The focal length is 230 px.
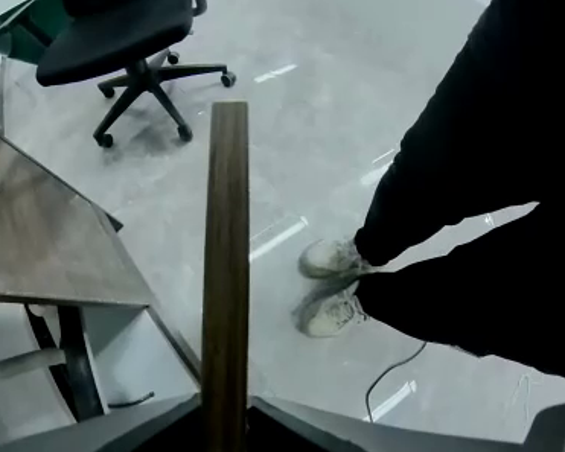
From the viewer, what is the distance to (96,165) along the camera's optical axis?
85.5 centimetres

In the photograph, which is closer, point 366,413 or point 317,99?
point 366,413

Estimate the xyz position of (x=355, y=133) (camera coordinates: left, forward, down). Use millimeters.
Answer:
(-310, 995, -393)

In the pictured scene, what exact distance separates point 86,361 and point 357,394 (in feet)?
2.511

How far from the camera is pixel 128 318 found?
1.421 ft

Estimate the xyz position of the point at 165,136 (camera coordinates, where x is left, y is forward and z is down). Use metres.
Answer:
(0.483, 0.924, -0.415)

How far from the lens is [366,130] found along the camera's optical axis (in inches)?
39.70

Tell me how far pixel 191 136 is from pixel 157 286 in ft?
2.059

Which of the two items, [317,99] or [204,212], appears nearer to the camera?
[204,212]

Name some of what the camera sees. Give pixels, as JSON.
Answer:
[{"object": "door", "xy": [229, 280]}]

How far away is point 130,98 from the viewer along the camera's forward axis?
839 mm

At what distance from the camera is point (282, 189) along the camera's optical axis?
85.8cm

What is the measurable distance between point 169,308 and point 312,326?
1.540ft

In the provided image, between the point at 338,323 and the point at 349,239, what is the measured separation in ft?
0.940

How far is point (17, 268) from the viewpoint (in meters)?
0.146

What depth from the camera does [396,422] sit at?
1.961 feet

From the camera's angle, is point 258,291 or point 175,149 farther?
point 175,149

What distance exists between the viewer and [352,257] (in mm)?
766
